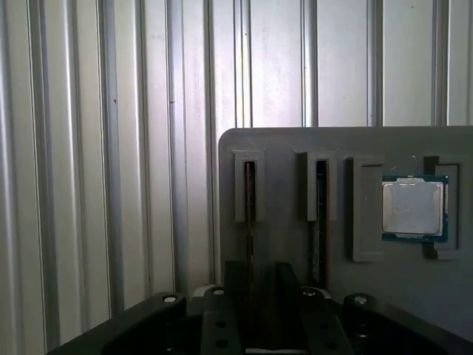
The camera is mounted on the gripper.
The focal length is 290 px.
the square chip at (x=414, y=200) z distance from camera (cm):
16.0
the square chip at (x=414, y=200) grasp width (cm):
3.3
